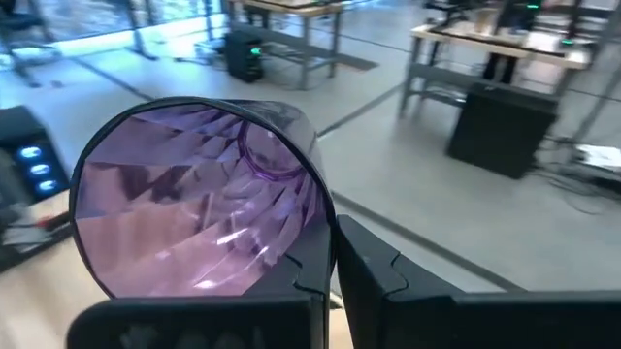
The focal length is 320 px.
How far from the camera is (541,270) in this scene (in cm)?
177.0

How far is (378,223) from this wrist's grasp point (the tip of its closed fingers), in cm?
200.7

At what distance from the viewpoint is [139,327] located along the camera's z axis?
35mm

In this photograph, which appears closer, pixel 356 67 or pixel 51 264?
pixel 51 264

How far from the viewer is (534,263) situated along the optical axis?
1814 mm

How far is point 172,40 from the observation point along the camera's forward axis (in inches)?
197.23

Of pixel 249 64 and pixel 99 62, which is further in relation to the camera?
pixel 99 62

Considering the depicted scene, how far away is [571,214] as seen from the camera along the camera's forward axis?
214.6 cm

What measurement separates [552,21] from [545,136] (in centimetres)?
81.9

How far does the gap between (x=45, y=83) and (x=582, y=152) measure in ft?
17.77

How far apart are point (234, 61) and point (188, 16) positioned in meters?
2.00

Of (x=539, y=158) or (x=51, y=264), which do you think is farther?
(x=539, y=158)

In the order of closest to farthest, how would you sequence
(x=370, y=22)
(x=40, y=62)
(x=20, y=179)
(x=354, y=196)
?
(x=20, y=179)
(x=354, y=196)
(x=40, y=62)
(x=370, y=22)

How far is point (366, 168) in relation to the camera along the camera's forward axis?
255.2cm

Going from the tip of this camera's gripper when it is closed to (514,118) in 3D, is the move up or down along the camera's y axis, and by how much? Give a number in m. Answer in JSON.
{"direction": "up", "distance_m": 0.426}

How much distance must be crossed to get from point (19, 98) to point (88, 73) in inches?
32.92

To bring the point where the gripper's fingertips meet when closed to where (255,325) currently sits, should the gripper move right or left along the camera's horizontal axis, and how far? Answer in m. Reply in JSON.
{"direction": "left", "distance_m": 0.017}

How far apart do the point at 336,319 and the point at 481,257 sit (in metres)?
1.69

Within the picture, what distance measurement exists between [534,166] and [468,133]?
65.1 cm

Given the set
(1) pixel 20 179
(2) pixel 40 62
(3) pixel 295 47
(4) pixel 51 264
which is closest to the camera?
(4) pixel 51 264

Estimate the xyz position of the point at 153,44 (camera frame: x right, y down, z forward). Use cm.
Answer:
(-242.5, -203.7, 491.2)

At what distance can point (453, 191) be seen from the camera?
7.660 ft

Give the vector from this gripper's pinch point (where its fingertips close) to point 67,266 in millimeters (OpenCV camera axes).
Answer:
(-547, 186, 587)

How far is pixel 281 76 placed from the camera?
13.561ft

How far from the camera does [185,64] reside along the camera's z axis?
436.3 cm

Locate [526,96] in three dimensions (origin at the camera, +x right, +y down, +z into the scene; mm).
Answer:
(1636, -586, 2359)

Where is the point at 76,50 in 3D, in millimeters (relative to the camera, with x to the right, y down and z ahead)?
(-3368, -1787, 4534)
